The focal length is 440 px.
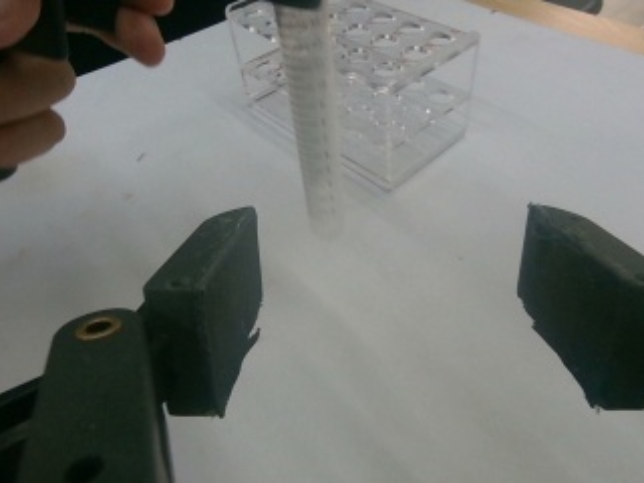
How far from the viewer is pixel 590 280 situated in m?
0.07

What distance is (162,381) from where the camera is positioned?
71 millimetres

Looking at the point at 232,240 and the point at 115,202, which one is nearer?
the point at 232,240

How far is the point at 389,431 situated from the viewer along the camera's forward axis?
0.594 ft

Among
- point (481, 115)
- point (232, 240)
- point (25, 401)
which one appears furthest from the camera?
point (481, 115)

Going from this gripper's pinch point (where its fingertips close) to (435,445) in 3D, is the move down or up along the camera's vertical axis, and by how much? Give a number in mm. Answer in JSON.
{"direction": "down", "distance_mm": 77}

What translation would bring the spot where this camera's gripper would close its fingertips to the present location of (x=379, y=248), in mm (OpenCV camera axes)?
(14, -3, 135)

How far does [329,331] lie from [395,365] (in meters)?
0.04

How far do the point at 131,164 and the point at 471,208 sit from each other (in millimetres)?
235

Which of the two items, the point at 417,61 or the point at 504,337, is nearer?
the point at 504,337

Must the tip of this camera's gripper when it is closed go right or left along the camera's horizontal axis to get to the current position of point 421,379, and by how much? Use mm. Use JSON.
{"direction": "right", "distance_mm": 26}

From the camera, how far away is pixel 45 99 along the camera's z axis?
0.18 meters

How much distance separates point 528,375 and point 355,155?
178 millimetres

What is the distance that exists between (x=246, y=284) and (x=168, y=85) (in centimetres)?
35.2

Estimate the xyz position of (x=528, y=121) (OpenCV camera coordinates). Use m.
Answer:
(0.151, -0.088, 0.307)

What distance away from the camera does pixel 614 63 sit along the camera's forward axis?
34.6 cm

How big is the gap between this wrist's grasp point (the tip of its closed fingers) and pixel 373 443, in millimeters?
102

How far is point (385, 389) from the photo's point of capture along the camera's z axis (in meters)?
0.19

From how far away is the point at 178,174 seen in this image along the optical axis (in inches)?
12.16

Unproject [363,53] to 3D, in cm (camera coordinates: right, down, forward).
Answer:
(2.5, -11.1, 25.5)

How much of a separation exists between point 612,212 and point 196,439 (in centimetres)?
25.2

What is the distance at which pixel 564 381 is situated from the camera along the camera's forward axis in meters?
0.18

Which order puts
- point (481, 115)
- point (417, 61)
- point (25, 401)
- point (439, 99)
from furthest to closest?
point (481, 115), point (439, 99), point (417, 61), point (25, 401)

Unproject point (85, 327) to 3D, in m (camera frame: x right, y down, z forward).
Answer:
(-0.036, 0.013, 0.071)

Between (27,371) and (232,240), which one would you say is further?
(27,371)

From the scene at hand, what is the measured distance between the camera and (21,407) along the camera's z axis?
6.5 centimetres

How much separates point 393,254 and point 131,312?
0.18 metres
